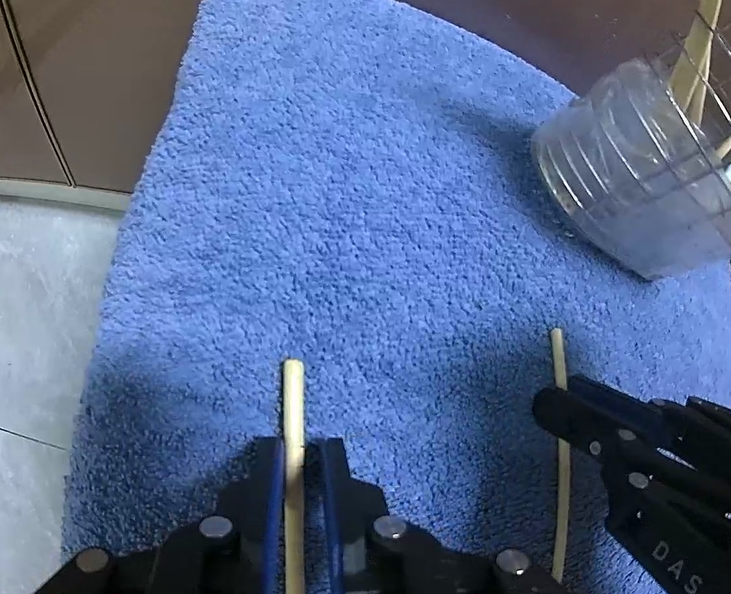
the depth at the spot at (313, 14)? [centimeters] That's 18.4 cm.
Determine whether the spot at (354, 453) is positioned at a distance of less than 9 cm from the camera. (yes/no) No
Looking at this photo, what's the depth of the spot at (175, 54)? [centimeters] Around 27.0 cm.
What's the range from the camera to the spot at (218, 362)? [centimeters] It's about 11.7 cm away.
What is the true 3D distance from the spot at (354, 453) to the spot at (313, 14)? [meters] Approximately 0.219 m.
